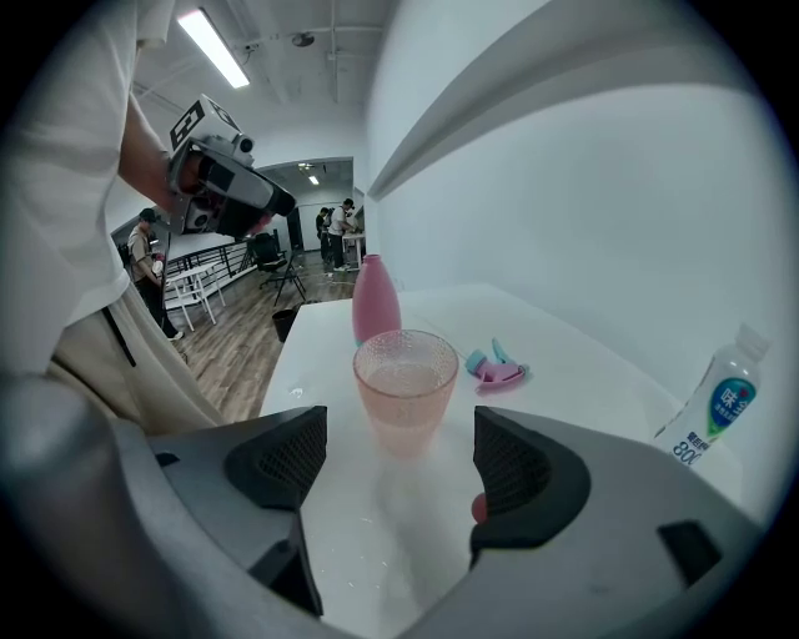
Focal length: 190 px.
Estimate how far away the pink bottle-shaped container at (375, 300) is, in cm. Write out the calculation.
Actual size ≈ 7.1 cm
Edge pixels: (352, 300), (396, 293)
Apparent size = √((396 − 352)² + (300 − 293)²) = 45 px
Depth = focal length × actual size / apparent size = 190 × 7.1 / 45 = 30.0 cm
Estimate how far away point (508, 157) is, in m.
0.470
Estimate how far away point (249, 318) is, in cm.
229.0
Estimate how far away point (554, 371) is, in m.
0.238
